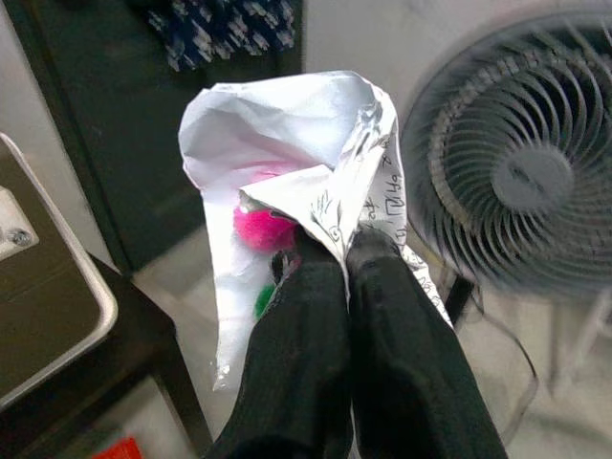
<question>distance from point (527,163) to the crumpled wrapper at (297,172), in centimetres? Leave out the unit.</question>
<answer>31</answer>
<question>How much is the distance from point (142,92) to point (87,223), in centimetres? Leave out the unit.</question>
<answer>33</answer>
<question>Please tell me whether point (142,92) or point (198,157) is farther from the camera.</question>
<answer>point (142,92)</answer>
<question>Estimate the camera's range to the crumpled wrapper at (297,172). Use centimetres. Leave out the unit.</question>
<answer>10</answer>
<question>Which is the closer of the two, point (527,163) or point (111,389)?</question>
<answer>point (527,163)</answer>
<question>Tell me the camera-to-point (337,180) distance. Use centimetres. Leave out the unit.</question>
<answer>9</answer>
